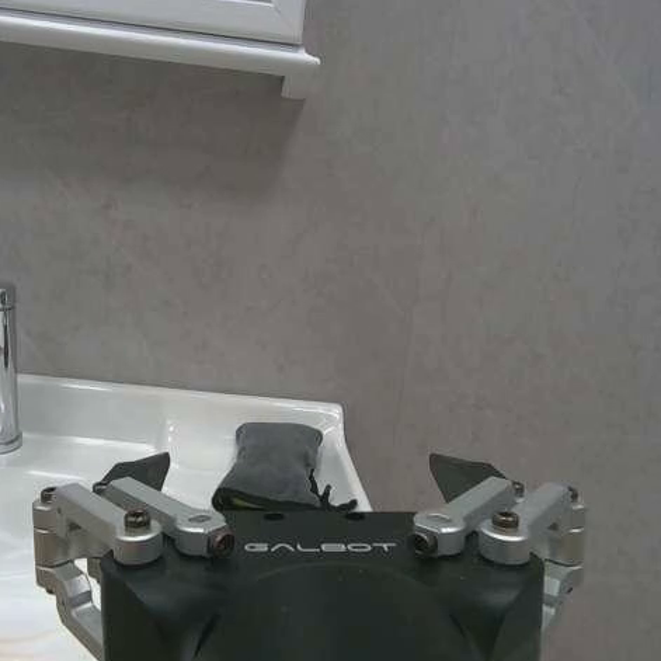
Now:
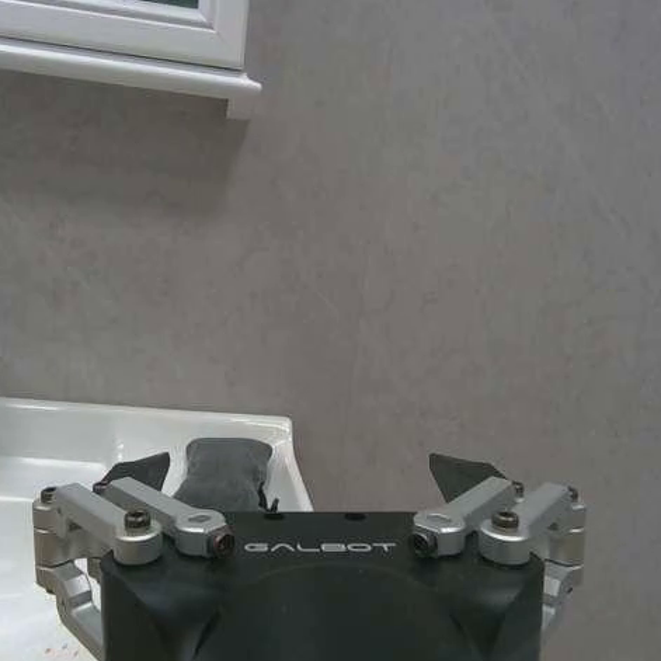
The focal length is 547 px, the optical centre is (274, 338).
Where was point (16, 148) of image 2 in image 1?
[72, 129]
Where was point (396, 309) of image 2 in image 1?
[453, 295]
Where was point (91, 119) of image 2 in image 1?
[146, 100]
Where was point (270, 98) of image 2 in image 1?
[327, 76]
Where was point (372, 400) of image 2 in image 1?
[425, 388]
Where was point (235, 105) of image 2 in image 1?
[291, 83]
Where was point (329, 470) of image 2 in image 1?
[379, 459]
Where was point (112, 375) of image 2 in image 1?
[163, 357]
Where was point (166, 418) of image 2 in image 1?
[215, 402]
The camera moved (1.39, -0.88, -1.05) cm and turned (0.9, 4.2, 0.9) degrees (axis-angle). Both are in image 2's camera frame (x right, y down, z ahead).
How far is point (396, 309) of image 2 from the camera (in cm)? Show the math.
Match in image 1: (453, 295)
Lens distortion: small
Corrected for the turn = (453, 295) rotated by (-0.9, -4.2, -0.9) degrees = (409, 302)
Shift in x = 409 - 396 = 13 px
Pixels from centre = 409 - 274 = 135 px
Depth = (focal length × move right - pixels from centre × move ahead) / shift = (547 × 1.39 - 135 × (-1.05)) / 13 = (760.33 - (-141.75)) / 13 = 902.08 / 13 = 69.4 cm
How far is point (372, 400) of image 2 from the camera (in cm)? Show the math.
Match in image 1: (425, 388)
Lens distortion: small
Corrected for the turn = (425, 388) rotated by (-0.9, -4.2, -0.9) degrees = (384, 394)
Shift in x = 384 - 372 = 12 px
Pixels from centre = 384 - 274 = 110 px
Depth = (focal length × move right - pixels from centre × move ahead) / shift = (547 × 1.39 - 110 × (-1.05)) / 12 = (760.33 - (-115.5)) / 12 = 875.83 / 12 = 73.0 cm
